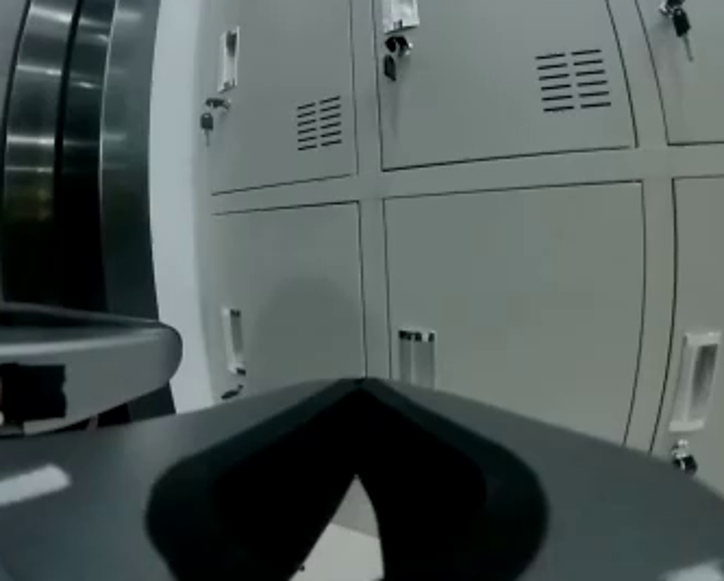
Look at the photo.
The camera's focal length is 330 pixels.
(1) From where this photo was taken, how far away is the lockers at pixel <498, 14>?
A: 16.4 inches
B: 9.6 inches
Solution: B
(2) From where this photo was taken, how far away is the surface at <266, 199>?
A: 8.0 inches
B: 16.6 inches
Solution: B
(3) From where this photo was taken, how far away is the surface at <496, 209>?
A: 5.8 inches
B: 11.7 inches
Solution: B
(4) From where this photo was taken, how far away is the surface at <648, 334>?
A: 4.3 inches
B: 10.1 inches
C: 6.6 inches
Solution: B
(5) From where this photo was taken, how far away is the surface at <309, 362>?
A: 17.3 inches
B: 31.5 inches
Solution: A
(6) From where this photo was taken, how far away is the surface at <462, 342>?
A: 7.0 inches
B: 13.5 inches
Solution: B
